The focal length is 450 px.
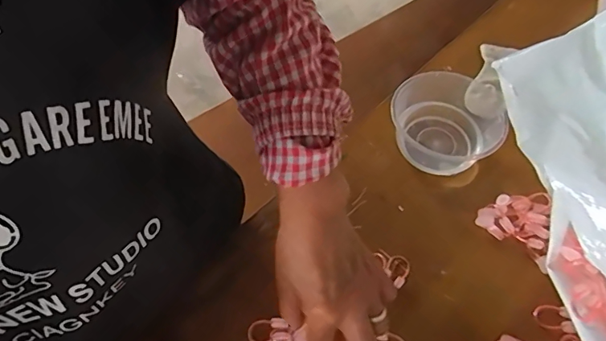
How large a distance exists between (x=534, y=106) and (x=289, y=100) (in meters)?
0.22

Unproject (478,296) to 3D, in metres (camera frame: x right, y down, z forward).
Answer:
(0.165, 0.118, 0.423)

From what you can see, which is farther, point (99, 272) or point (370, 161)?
point (370, 161)

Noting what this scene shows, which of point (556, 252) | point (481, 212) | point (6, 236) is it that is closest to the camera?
point (6, 236)

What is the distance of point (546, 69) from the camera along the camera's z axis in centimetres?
39.1

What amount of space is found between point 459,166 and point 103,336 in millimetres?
375

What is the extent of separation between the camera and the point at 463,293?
426mm

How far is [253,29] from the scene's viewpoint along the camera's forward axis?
0.31 metres

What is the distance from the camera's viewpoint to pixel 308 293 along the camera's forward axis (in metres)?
0.33

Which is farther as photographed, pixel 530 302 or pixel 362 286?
pixel 530 302

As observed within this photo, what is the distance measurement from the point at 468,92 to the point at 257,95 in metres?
0.31

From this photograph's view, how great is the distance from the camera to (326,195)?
33.2 cm

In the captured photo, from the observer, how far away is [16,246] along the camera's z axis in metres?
0.17

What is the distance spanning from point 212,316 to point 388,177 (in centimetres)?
23.3

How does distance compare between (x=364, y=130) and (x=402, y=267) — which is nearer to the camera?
(x=402, y=267)

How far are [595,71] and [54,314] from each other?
0.43 metres

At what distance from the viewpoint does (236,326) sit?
40.3 centimetres

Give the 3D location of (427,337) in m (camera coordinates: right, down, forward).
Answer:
(0.112, 0.150, 0.403)

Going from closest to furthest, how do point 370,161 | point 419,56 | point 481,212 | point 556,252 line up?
point 556,252, point 481,212, point 370,161, point 419,56

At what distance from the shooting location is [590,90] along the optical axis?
1.244 feet

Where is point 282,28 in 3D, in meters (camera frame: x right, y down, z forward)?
(-0.014, -0.097, 0.308)

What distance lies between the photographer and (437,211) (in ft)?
1.54

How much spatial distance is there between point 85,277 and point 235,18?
19.7 cm
